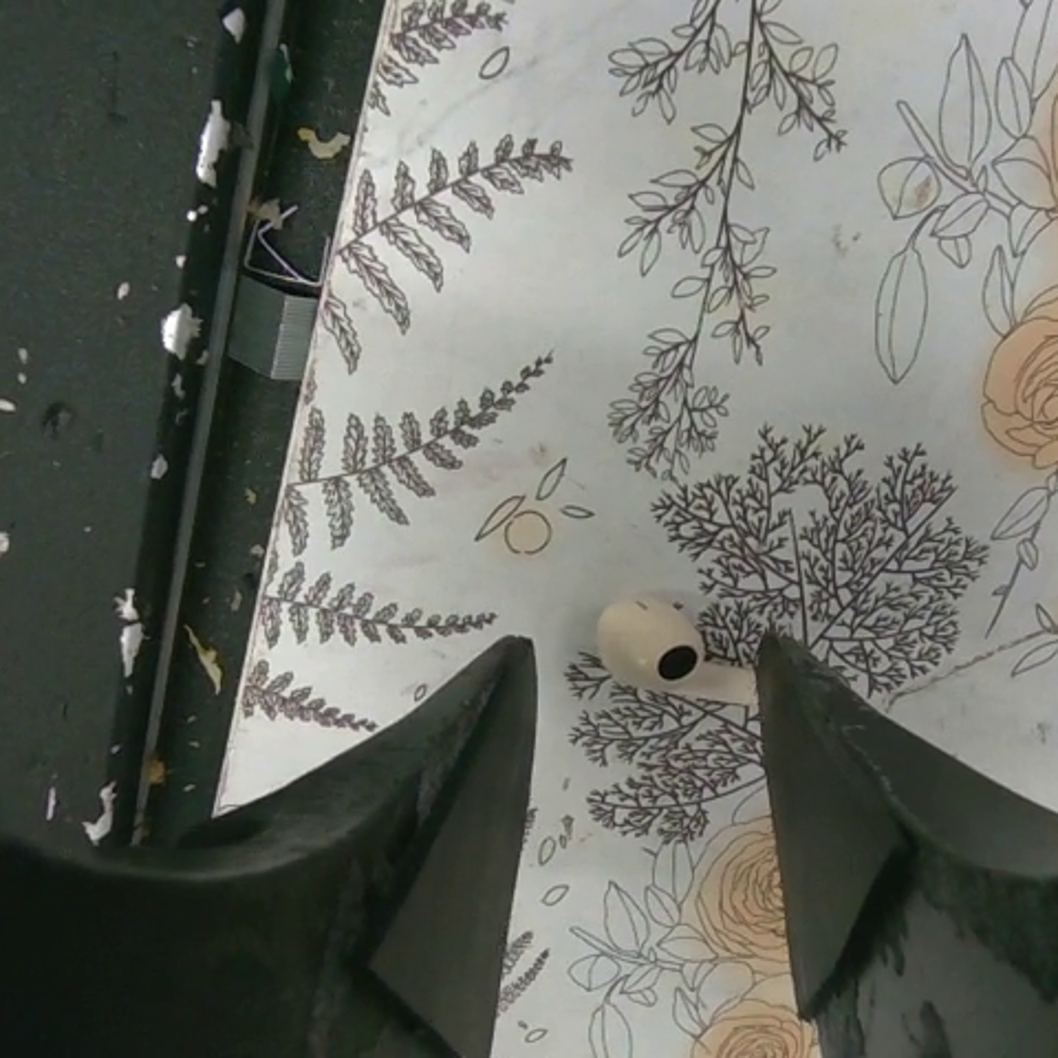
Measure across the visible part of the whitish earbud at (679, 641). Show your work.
Actual span ≈ 1.4 cm
Edge pixels: (671, 691), (684, 613)
Apparent span = √((684 - 671)² + (691 - 613)²) = 79 px
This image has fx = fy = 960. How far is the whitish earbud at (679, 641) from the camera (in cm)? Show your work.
Distance = focal length × actual span / apparent span = 960 × 1.4 / 79 = 17.0 cm
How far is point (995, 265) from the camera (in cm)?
14.8
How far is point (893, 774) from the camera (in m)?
0.088
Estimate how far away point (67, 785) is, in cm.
15.5
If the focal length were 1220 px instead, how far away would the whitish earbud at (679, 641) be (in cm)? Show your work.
Distance = focal length × actual span / apparent span = 1220 × 1.4 / 79 = 21.6 cm
